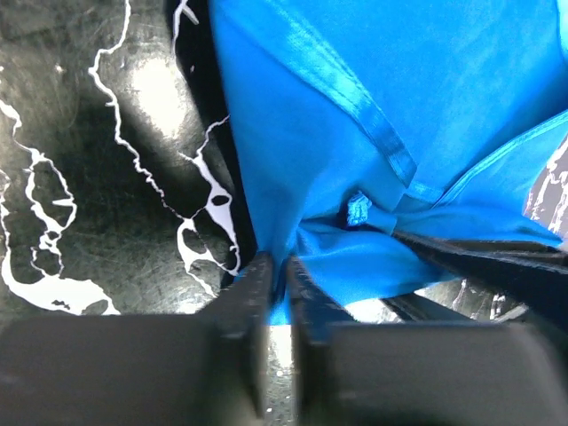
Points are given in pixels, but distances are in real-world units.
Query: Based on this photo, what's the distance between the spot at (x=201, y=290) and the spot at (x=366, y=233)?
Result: In the real scene, the spot at (x=201, y=290) and the spot at (x=366, y=233) are separated by 7.9 cm, point to point.
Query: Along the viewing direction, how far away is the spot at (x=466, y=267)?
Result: The image puts the spot at (x=466, y=267) at a depth of 14.8 cm.
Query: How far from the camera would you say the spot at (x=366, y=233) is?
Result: From where the picture was taken, the spot at (x=366, y=233) is about 16.1 cm away.
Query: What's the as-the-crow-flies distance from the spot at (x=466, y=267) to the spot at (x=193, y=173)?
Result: The direct distance between the spot at (x=466, y=267) and the spot at (x=193, y=173) works out to 12.0 cm.
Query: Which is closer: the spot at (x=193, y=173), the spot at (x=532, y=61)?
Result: Looking at the spot at (x=193, y=173) and the spot at (x=532, y=61), what sits nearer the lens is the spot at (x=193, y=173).
